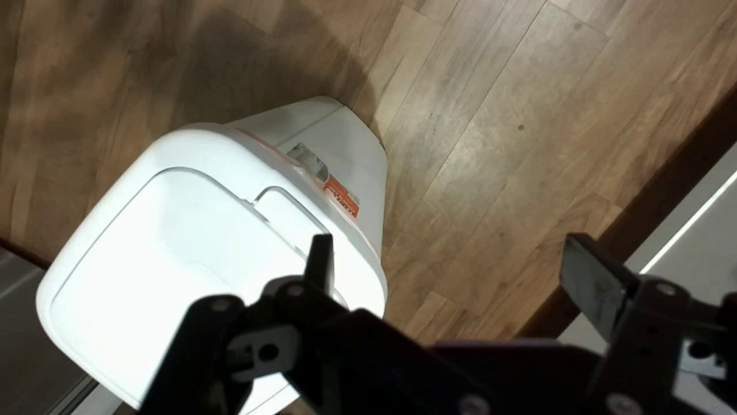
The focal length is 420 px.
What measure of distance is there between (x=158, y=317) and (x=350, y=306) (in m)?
0.216

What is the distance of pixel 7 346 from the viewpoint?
1.078 m

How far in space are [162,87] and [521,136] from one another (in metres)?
0.830

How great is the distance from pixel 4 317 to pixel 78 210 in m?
0.332

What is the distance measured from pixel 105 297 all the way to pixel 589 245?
1.610 feet

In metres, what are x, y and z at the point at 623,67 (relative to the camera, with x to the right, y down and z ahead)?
(0.517, -0.288, 0.863)

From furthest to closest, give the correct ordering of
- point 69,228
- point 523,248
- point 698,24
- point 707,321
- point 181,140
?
point 69,228 > point 523,248 > point 698,24 > point 181,140 > point 707,321

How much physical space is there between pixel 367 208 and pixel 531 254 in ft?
1.998

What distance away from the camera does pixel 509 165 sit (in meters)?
0.963

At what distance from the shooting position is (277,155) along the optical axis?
17.61 inches

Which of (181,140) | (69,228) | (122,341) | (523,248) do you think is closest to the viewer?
(181,140)

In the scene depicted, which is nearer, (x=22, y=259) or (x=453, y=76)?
(x=453, y=76)

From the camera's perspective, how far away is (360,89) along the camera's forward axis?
937 mm

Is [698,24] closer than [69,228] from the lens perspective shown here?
Yes

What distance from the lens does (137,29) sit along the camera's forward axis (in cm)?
94.1

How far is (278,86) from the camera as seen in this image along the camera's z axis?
0.953m

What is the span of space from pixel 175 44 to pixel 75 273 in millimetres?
668

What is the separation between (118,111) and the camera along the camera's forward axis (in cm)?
101.7

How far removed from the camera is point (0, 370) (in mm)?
1038

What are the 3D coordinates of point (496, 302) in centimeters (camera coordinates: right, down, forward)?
(32.5, 24.2, 109.8)

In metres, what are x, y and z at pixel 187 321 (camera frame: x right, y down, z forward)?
(-0.043, 0.027, 0.100)

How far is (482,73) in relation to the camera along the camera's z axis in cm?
89.7

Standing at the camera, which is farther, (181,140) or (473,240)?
(473,240)
